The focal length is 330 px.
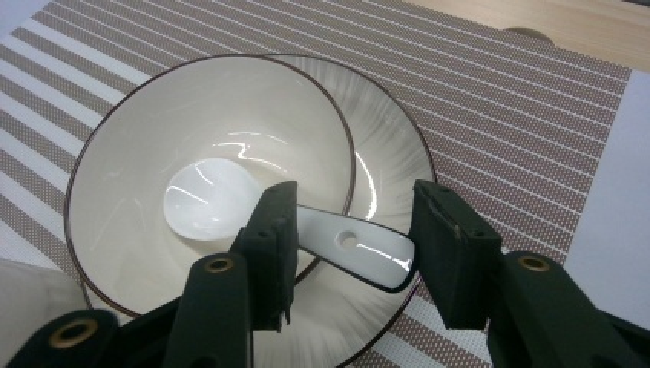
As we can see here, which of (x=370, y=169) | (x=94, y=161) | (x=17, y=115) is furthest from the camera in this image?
(x=17, y=115)

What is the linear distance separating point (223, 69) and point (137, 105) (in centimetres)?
4.2

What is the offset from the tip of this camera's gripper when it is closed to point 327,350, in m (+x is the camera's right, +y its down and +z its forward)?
(-0.008, 0.064, 0.029)

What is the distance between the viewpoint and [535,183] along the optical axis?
0.624ft

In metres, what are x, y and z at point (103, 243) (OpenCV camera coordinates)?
(-0.089, 0.024, 0.133)

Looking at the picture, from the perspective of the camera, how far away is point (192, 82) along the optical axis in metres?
0.157

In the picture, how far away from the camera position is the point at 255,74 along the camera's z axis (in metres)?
0.154

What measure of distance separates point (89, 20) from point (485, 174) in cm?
34.0

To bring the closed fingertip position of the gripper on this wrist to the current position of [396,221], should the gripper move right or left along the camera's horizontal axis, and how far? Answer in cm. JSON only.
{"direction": "right", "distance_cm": 2.9}

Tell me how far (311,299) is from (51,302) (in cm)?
12.5

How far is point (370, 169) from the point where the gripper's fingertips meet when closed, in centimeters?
8.3

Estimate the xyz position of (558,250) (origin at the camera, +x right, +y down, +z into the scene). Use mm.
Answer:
(123, 35, 174)

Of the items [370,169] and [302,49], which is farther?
[302,49]

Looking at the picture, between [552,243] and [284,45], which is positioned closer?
[552,243]

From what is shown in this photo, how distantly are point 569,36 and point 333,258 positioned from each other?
0.949ft

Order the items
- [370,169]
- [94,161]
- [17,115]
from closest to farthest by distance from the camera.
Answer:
[94,161] < [370,169] < [17,115]

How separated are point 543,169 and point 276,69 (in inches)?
6.35

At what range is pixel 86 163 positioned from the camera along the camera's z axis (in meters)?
0.138

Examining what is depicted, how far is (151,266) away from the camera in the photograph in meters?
0.153

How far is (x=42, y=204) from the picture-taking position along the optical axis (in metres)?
0.213

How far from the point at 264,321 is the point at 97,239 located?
0.095 metres

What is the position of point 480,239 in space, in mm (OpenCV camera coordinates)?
(33, 12, 69)

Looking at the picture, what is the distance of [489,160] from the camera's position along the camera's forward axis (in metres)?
0.199

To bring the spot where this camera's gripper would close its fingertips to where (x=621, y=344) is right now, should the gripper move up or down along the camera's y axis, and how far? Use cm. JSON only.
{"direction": "down", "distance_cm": 1.7}

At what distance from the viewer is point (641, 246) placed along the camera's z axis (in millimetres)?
171

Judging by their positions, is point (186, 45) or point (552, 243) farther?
point (186, 45)

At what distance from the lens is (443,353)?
0.158 meters
